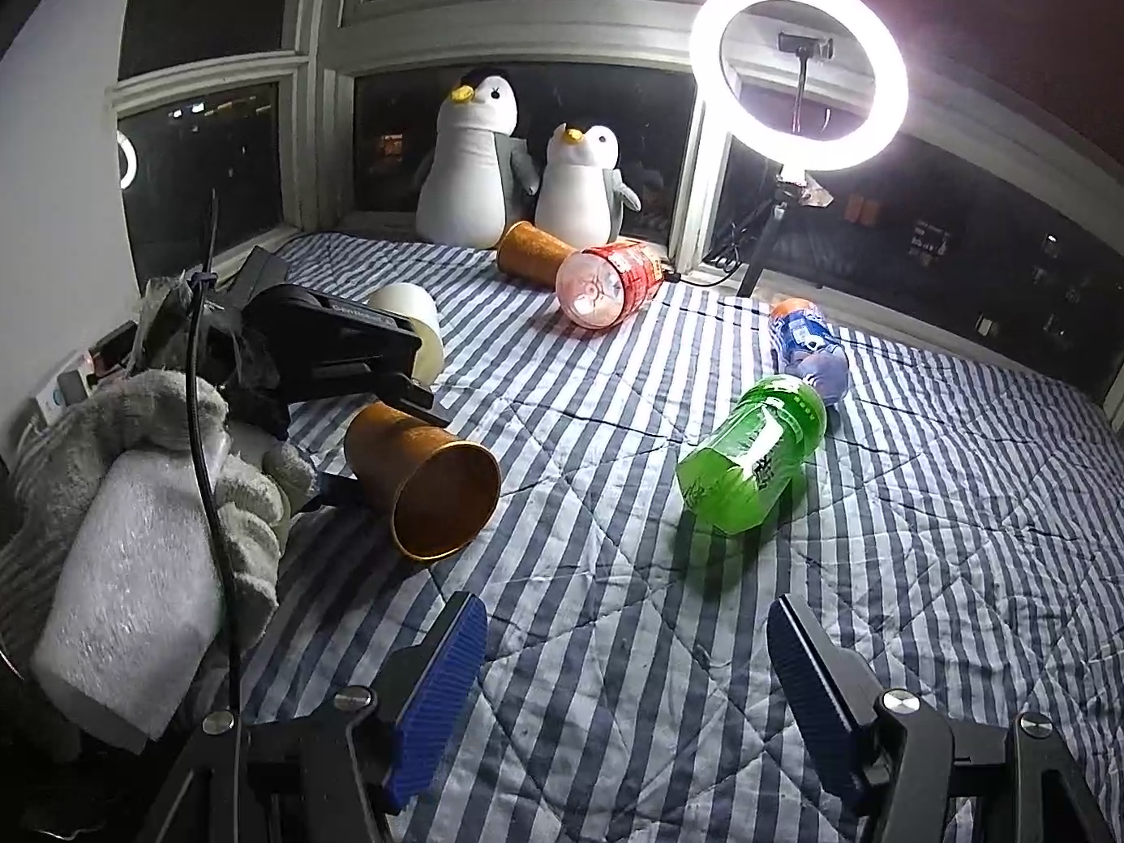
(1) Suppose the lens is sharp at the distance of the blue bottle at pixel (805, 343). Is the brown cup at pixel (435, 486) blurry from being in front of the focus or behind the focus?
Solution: in front of the focus
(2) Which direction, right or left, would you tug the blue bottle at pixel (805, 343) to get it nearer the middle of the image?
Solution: left
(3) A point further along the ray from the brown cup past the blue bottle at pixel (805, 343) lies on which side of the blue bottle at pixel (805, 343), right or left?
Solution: right
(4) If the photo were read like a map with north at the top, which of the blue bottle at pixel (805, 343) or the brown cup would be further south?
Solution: the brown cup
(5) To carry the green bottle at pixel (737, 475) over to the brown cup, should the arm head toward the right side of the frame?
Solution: no
